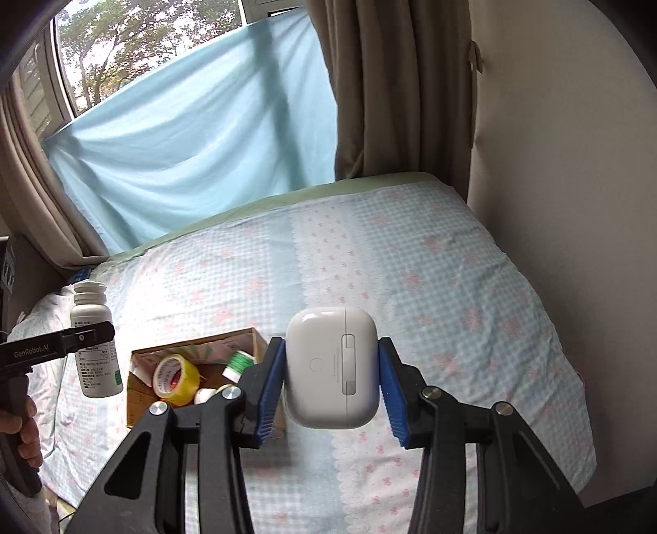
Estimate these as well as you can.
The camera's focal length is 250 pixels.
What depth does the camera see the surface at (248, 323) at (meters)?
~0.520 meters.
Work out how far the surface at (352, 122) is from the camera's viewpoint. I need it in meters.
~0.649 meters.
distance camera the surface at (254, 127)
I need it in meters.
~0.772 meters.
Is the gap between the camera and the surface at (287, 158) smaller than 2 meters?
Yes.
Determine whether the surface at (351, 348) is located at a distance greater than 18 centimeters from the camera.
No.
